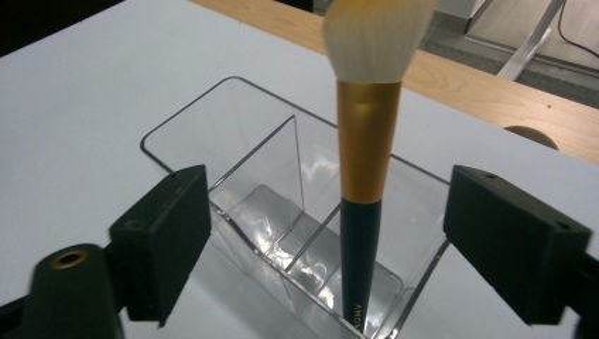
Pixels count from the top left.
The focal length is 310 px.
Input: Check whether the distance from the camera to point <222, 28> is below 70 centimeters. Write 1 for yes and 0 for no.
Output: 1
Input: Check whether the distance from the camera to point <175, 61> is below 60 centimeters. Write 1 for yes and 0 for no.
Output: 1
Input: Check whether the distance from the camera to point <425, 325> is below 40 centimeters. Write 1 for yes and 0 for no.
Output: 1
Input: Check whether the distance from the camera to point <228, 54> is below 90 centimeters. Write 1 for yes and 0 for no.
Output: 1
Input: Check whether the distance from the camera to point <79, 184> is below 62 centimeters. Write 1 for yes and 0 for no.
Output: 1
